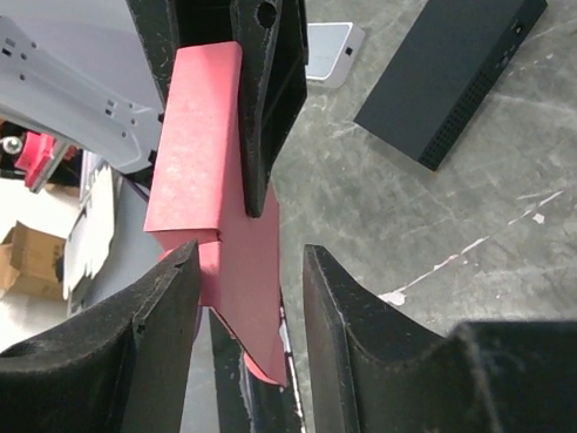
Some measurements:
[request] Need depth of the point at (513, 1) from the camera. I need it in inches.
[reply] 15.4
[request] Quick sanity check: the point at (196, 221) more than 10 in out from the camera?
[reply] nope
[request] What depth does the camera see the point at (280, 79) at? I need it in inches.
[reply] 9.0
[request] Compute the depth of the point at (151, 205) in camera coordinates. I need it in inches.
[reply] 6.4
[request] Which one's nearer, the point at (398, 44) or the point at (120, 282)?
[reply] point at (398, 44)
